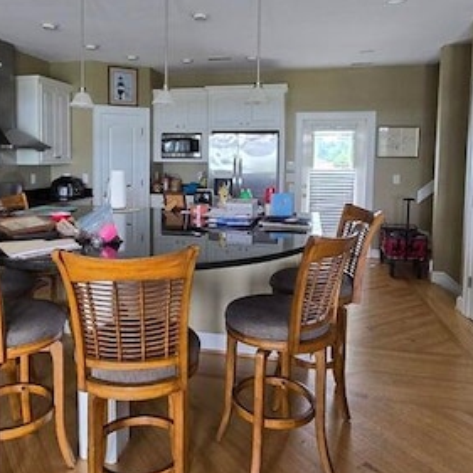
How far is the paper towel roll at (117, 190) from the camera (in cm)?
276.2
